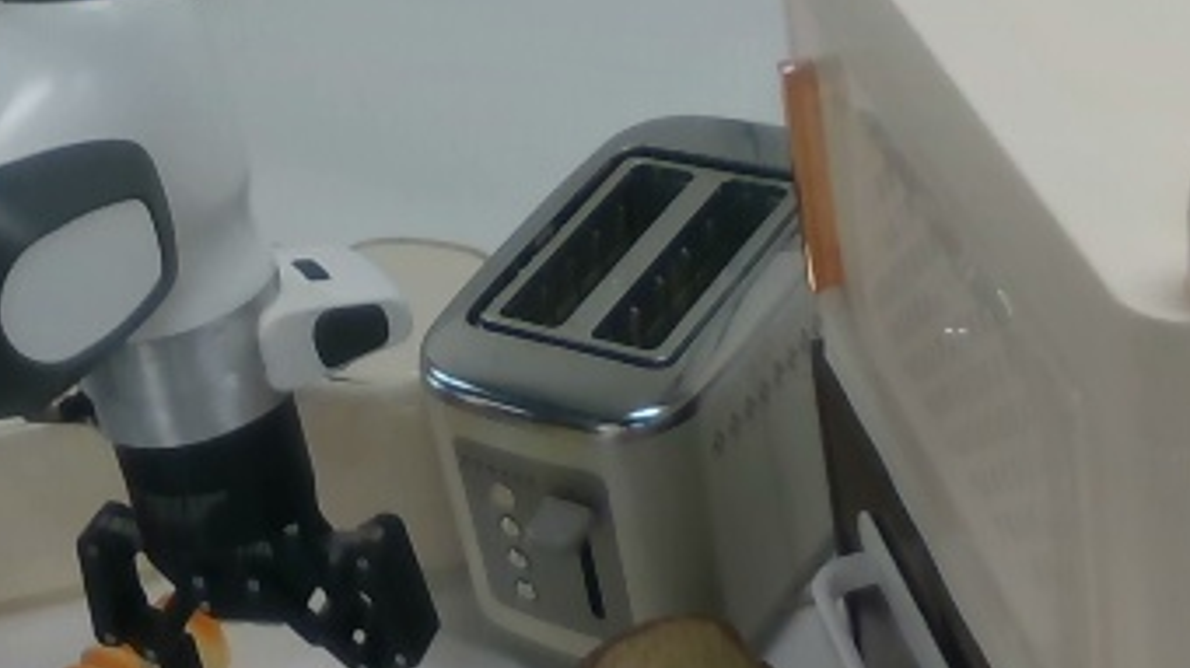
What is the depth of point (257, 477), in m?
0.82
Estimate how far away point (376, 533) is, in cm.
84.1
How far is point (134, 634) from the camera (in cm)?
91.0
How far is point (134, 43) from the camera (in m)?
0.74
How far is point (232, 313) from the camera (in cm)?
78.5
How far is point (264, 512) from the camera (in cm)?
82.6
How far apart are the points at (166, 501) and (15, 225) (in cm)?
17.2
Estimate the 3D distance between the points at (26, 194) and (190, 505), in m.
0.17
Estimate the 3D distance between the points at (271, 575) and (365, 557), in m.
0.04
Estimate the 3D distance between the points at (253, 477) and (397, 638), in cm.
9.2
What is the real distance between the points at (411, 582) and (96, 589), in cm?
13.9
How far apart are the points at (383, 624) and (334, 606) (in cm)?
3.0
